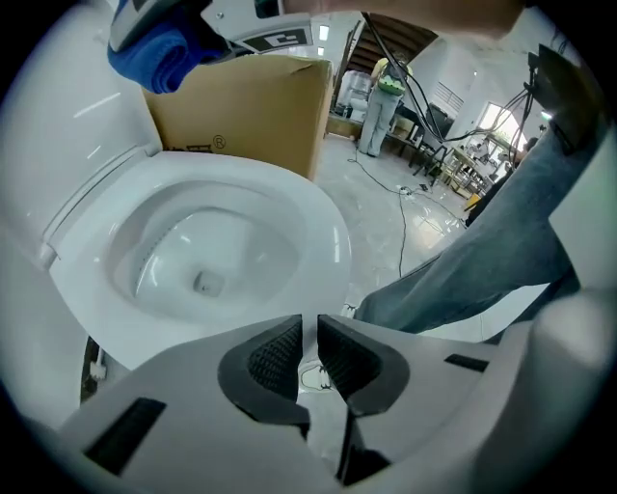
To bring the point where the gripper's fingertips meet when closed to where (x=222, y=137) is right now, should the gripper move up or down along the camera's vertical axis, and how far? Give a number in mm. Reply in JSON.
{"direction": "up", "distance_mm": 306}

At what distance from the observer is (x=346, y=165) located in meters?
1.46

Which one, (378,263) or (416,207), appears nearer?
(378,263)

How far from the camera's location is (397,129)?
1964 millimetres

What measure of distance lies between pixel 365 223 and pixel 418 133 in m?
2.36

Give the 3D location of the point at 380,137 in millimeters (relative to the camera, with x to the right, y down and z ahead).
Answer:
(1023, -1536, 1667)

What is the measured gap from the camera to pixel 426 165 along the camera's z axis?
189.1 centimetres

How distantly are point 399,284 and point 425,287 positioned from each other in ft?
0.31

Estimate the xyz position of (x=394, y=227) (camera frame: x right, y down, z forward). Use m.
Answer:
(0.650, -0.135, 0.997)

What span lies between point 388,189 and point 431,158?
150.5cm

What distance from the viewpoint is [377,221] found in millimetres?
995

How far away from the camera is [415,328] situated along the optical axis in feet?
0.80

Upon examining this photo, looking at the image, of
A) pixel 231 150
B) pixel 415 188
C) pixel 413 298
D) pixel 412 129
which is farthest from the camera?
pixel 412 129

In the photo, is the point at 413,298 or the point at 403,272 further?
the point at 403,272

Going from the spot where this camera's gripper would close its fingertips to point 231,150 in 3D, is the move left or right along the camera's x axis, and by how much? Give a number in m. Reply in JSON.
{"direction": "left", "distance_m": 0.193}

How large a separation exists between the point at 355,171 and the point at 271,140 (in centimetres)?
138.5

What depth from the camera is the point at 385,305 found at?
1.076ft

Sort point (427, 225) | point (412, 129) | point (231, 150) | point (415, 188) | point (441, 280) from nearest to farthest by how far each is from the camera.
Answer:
point (441, 280) → point (231, 150) → point (427, 225) → point (415, 188) → point (412, 129)

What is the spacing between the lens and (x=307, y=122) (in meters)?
0.26

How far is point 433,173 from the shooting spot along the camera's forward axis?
6.487ft

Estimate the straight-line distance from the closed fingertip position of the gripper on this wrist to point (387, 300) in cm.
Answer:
30.3

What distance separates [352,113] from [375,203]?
1982mm

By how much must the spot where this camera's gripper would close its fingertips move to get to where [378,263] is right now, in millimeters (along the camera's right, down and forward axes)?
(393, 54, 674)

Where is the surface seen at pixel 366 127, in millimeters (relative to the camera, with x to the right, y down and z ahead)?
(820, -1651, 1634)

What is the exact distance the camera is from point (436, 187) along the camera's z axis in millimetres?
1776

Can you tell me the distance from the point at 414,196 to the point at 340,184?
0.92 m

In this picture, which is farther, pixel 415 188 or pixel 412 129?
pixel 412 129
